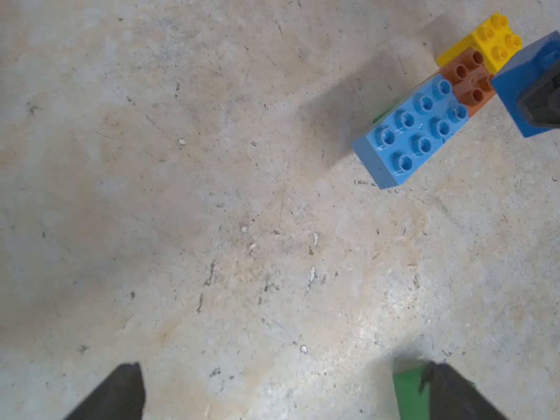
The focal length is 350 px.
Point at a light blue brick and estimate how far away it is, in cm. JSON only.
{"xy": [421, 123], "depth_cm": 19.5}
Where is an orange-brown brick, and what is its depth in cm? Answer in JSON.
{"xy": [467, 72], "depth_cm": 20.4}
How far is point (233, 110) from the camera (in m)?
0.23
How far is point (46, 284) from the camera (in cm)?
18.7
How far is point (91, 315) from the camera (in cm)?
19.0
